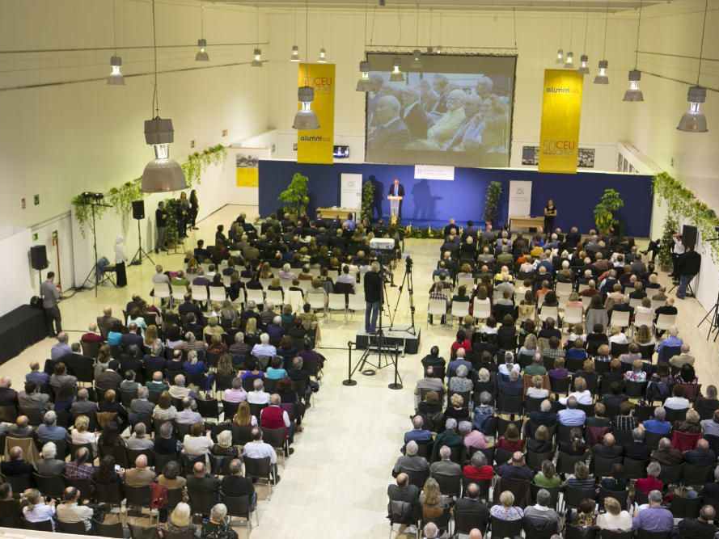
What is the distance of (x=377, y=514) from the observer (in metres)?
10.6

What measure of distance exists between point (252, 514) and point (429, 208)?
19383 mm

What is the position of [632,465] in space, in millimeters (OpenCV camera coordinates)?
(3328, 2393, 10480)

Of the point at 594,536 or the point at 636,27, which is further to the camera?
the point at 636,27

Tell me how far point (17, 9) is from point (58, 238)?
490 centimetres

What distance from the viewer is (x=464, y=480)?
32.9 feet

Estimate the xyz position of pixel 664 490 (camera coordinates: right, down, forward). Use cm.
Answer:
(370, 268, 1046)

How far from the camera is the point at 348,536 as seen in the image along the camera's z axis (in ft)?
33.3

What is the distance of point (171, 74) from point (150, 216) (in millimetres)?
4332

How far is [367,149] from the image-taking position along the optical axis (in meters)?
28.7

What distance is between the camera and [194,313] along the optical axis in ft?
51.0

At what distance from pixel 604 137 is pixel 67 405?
2546 centimetres

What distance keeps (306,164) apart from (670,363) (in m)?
17.1

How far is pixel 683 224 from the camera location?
72.8 ft

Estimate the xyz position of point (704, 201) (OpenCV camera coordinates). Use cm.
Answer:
(833, -164, 2077)

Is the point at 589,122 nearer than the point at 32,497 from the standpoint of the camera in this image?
No

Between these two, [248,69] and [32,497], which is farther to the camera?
[248,69]

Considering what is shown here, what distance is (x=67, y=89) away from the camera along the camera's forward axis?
18.9 m

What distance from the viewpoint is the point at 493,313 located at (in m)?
16.5

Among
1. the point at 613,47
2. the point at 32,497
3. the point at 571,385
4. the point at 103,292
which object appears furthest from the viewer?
the point at 613,47

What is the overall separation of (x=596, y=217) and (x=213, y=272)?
43.1 feet

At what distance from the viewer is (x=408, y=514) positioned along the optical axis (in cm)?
955

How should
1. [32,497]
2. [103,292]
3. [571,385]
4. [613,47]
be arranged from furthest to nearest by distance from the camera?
[613,47], [103,292], [571,385], [32,497]
